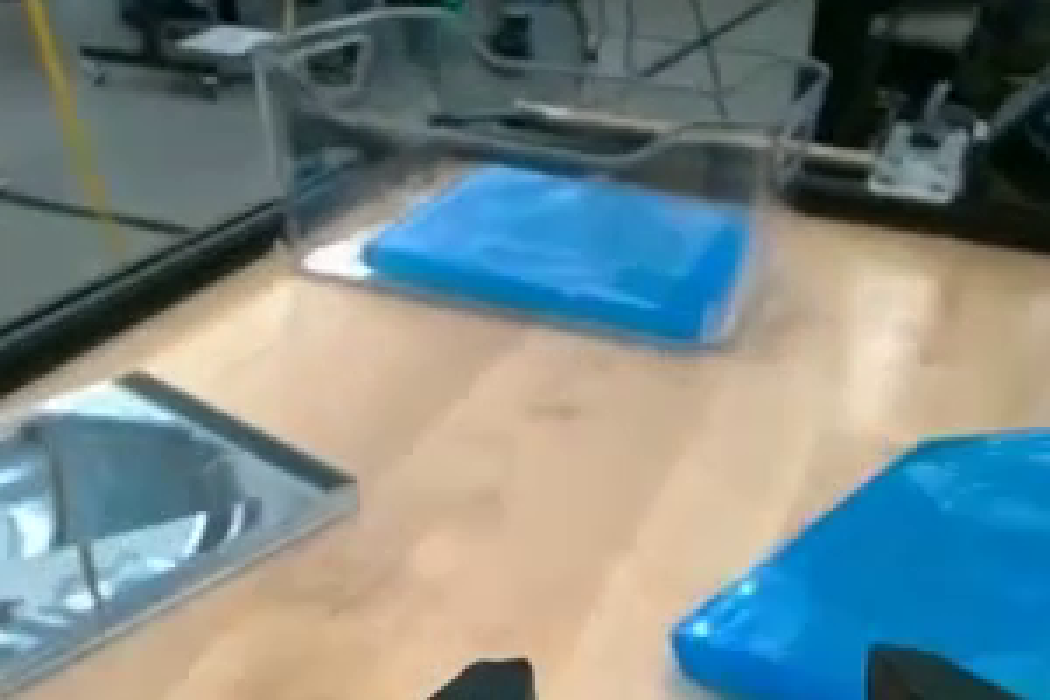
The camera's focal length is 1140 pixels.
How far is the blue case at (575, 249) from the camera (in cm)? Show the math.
True span ≈ 17.2 cm
Edge pixels: (407, 215), (740, 284)
Apparent span = √((740 − 407)² + (284 − 215)²) = 340 px
Depth = focal length × true span / apparent span = 1140 × 17.2 / 340 = 57.7 cm
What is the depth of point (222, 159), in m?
3.489
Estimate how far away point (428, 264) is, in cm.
55.5
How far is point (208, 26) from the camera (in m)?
4.331
